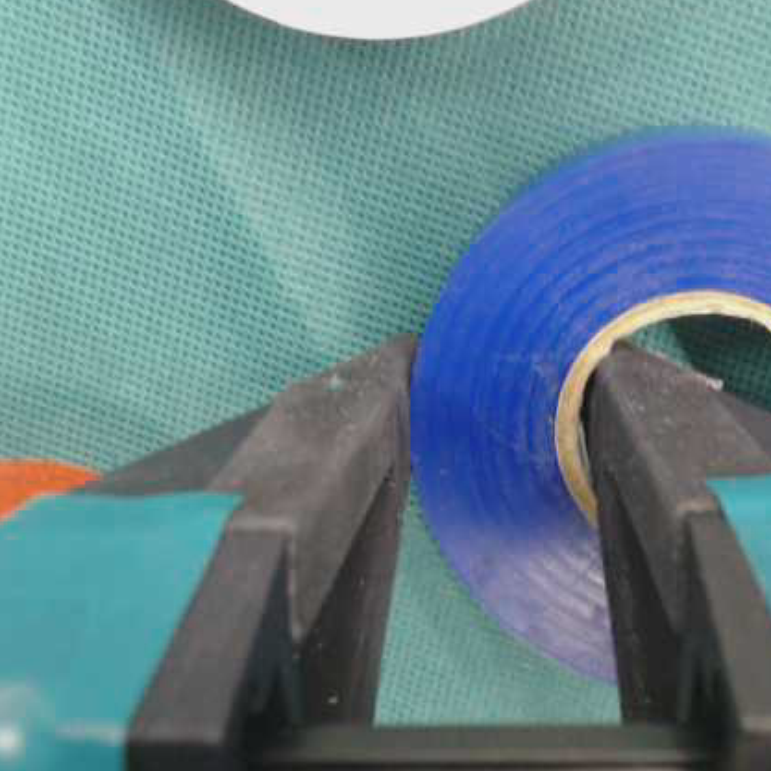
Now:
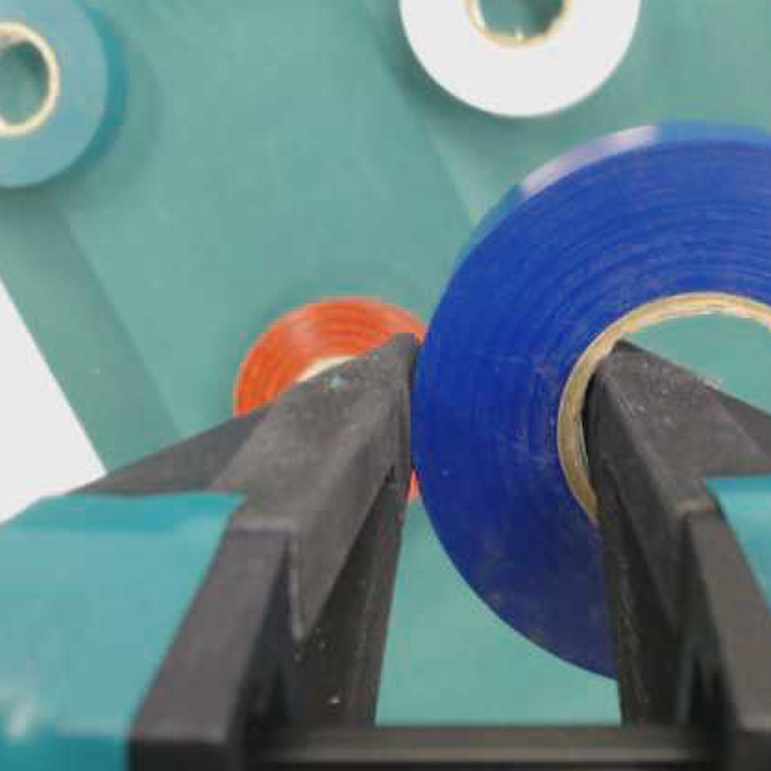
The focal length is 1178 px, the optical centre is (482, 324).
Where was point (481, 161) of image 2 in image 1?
[309, 139]
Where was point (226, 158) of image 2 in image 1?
out of view
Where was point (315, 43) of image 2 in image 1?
out of view
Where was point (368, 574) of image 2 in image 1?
on the gripper
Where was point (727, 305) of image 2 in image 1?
moved
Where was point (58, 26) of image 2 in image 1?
out of view
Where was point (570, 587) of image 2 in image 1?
moved
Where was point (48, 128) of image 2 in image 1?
out of view
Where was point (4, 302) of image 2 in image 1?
out of view
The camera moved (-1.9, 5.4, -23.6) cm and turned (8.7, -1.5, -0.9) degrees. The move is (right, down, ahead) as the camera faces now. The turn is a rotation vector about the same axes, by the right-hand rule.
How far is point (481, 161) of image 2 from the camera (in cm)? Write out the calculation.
Match in image 1: (309, 139)
Lens distortion: small
With the camera's turn undone = (309, 139) rotated by (-8.7, 1.5, 0.9) degrees = (344, 317)
Parallax in y = 317 - 161 = 156 px
Pixels from centre = 317 - 324 = -7 px
Depth = (focal length × move down - pixels from centre × move ahead) / parallax = (1178 × 5.4 - (-7) × (-23.6)) / 156 = (6361.2 - 165.2) / 156 = 6196 / 156 = 39.7 cm
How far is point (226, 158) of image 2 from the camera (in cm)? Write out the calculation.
Match in image 1: out of view, so can't triangulate
Depth ≈ 40.7 cm
